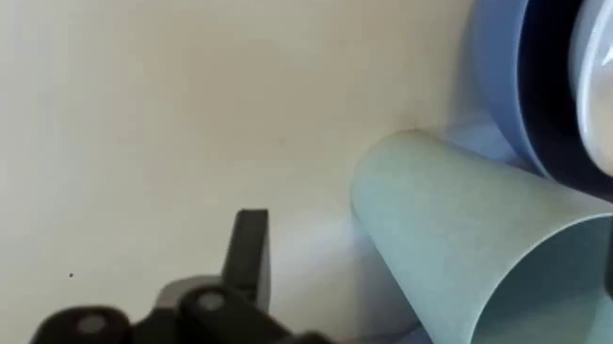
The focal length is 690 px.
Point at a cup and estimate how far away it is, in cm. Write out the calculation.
Location: (441, 217)
Edge pixels: (416, 314), (602, 201)
Size in the image = √((602 − 416)² + (314 − 201)²) = 218 px
Actual size ≈ 7.7 cm
Distance from the camera = focal length × actual size ÷ size in the image = 690 × 7.7 ÷ 218 = 24.4 cm
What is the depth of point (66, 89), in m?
0.265
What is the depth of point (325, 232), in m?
0.337
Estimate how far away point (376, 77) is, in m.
0.312
